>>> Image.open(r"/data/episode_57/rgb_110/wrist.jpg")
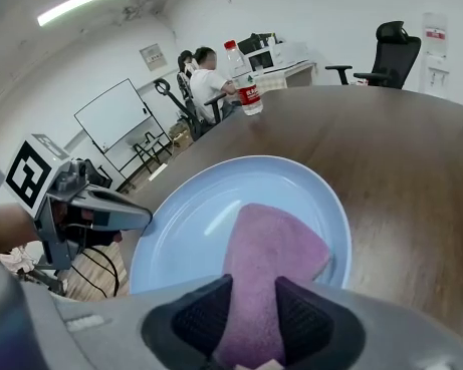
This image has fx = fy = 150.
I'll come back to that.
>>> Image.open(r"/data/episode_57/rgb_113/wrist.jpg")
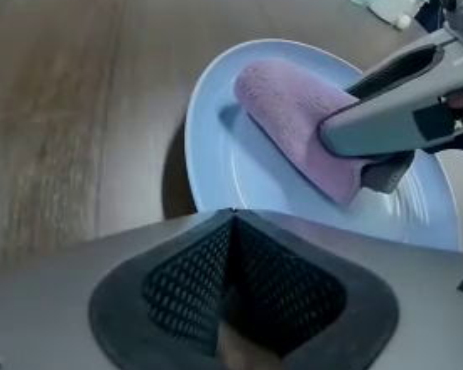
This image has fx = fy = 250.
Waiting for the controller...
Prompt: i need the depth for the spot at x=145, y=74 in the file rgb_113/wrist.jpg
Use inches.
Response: About 7.2 inches.

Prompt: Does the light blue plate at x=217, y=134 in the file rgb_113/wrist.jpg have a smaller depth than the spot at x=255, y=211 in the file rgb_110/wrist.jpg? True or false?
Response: False.

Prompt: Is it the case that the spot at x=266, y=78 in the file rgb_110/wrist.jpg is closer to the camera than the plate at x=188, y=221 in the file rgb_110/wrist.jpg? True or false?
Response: False.

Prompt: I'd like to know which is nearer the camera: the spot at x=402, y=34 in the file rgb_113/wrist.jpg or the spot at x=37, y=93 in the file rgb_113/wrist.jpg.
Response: The spot at x=37, y=93 in the file rgb_113/wrist.jpg.

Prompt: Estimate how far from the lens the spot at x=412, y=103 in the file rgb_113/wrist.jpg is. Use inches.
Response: About 4.1 inches.

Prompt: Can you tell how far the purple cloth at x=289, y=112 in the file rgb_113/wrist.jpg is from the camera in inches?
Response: About 6.1 inches.

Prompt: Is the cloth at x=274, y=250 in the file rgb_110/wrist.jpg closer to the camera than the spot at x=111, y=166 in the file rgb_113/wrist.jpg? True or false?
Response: True.

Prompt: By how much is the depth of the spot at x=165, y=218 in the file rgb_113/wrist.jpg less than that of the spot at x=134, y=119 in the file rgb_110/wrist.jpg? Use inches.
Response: 106.2 inches.

